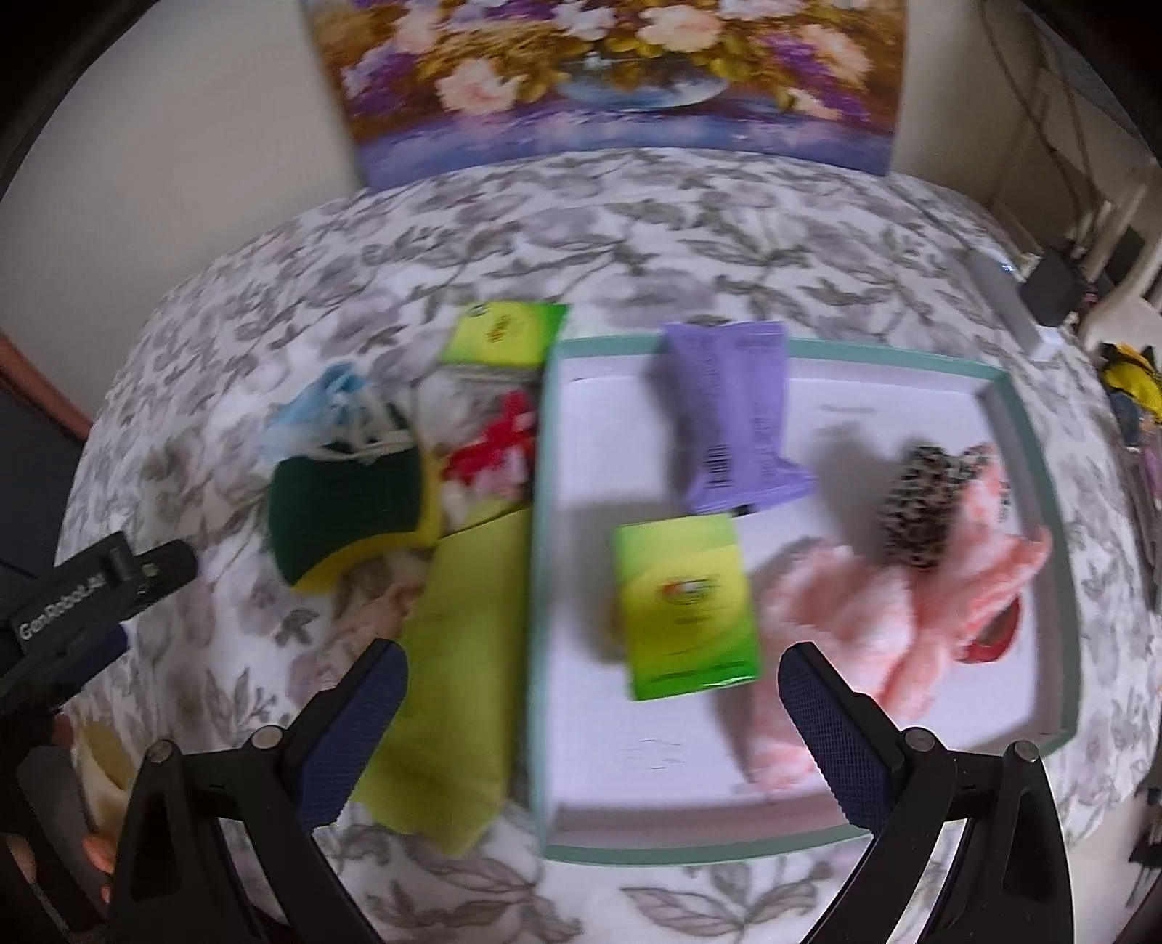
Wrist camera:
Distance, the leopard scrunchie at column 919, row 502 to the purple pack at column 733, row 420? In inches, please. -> 3.5
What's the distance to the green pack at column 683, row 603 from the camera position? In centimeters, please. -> 15.0
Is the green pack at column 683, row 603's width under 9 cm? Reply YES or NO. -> YES
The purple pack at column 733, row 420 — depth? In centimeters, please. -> 18.0
